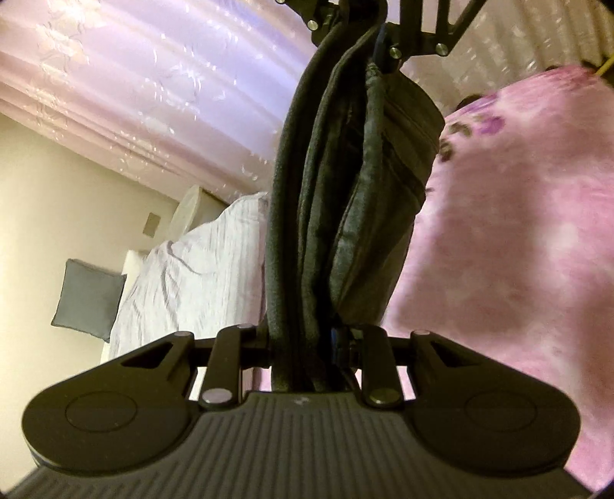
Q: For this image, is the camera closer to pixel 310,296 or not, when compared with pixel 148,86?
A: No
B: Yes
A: B: Yes
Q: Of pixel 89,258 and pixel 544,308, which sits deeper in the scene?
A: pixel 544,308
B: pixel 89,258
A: B: pixel 89,258
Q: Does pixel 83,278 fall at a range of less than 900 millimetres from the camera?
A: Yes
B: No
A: B: No
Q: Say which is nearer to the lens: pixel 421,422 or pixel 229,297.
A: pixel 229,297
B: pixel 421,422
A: B: pixel 421,422
